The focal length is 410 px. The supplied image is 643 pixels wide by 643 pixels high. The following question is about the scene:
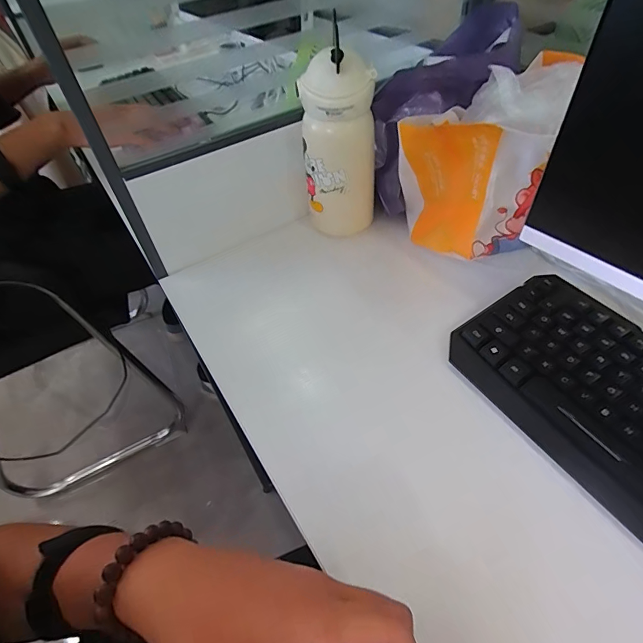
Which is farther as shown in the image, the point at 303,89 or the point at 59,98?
the point at 59,98

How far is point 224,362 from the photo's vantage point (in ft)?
2.003

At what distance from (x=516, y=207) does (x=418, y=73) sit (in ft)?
0.619

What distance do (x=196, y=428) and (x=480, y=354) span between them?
1031 millimetres

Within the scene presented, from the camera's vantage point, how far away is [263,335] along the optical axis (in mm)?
595

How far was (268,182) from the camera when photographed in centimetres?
54.3

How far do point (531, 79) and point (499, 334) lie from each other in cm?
25.1

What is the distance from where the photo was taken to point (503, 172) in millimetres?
412

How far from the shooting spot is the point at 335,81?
16.65 inches

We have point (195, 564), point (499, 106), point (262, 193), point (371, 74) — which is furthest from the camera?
point (262, 193)

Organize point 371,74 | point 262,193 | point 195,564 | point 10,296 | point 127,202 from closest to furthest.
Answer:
point 195,564
point 371,74
point 127,202
point 262,193
point 10,296

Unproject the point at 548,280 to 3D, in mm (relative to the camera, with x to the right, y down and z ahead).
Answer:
(232, -42, 421)

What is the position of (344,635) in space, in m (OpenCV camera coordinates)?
(0.011, 0.147, 0.192)

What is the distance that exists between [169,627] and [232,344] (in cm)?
42.0

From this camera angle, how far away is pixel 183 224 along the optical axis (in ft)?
1.783

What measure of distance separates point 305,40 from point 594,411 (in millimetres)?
498

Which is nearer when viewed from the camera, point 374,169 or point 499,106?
point 499,106

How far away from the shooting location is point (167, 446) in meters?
1.213

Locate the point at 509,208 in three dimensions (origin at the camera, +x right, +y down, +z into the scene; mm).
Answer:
(199, -120, 438)

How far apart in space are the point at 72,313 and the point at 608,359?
0.944 metres

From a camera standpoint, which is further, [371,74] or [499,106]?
[371,74]

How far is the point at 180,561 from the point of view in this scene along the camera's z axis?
9.40 inches

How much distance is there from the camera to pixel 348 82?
41.2cm
